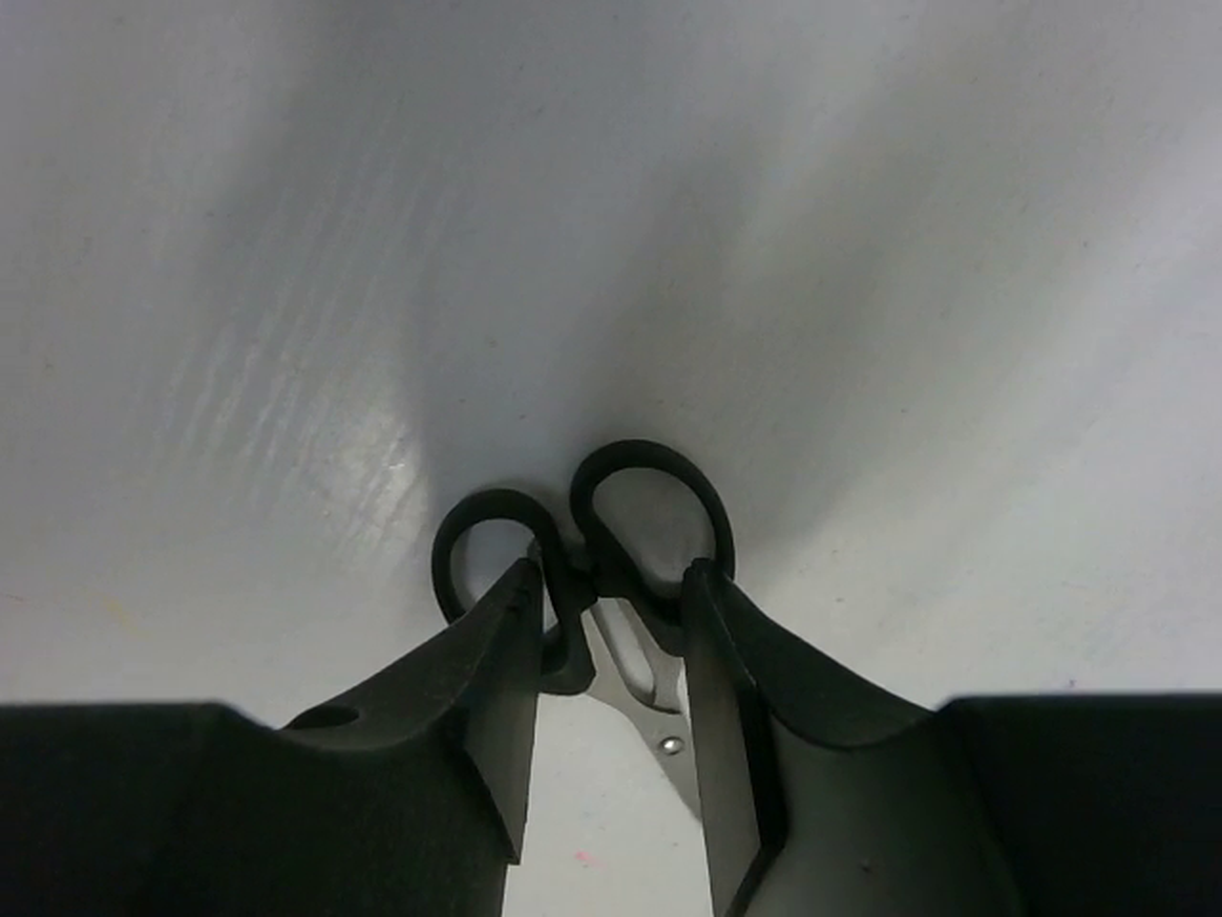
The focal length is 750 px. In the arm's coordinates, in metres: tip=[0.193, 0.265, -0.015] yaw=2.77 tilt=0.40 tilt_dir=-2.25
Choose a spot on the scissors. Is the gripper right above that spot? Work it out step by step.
Scissors: pixel (592, 572)
Going straight down, the gripper lands at: (610, 581)
Error right in the picture ≈ -0.003 m
Error up in the picture ≈ 0.002 m
Picture right, in the arm's axes = (cos(yaw), sin(yaw)) = (cos(2.77), sin(2.77)) = (-0.932, 0.363)
Picture up, in the arm's axes = (-sin(yaw), cos(yaw)) = (-0.363, -0.932)
Move = error right × picture right + error up × picture up = -0.003 × (-0.932, 0.363) + 0.002 × (-0.363, -0.932) = (0.002, -0.003) m
New position = tip + move = (0.193, 0.265) + (0.002, -0.003) = (0.195, 0.262) m
Length of the move = √(0.002² + (-0.003)²) = 0.004 m
Lined up (within 0.02 m)? 0.004 < 0.02, so yes
